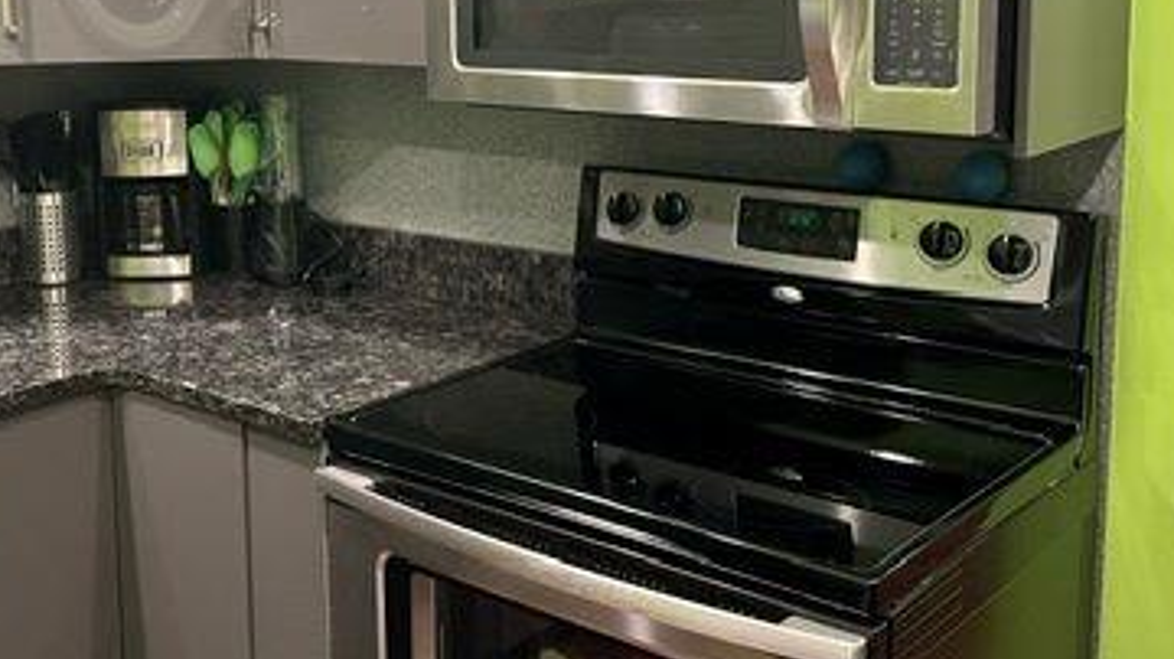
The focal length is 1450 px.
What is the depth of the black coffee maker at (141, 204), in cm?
264.3
